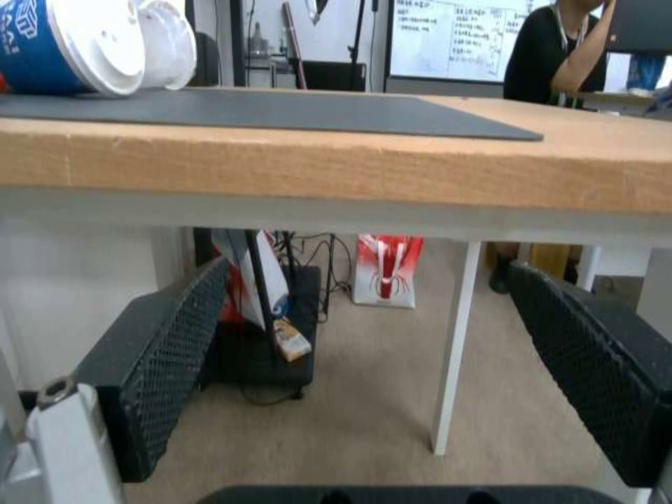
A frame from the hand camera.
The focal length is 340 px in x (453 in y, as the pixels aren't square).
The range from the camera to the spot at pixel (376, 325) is 1.48 meters.
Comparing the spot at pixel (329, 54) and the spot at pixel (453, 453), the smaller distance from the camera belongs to the spot at pixel (453, 453).
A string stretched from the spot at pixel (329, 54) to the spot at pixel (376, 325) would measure 1.78 meters.
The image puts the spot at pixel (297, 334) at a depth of 1.22 meters.
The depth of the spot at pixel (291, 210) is 0.18 meters.
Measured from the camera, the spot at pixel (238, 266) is 1.08 meters away.
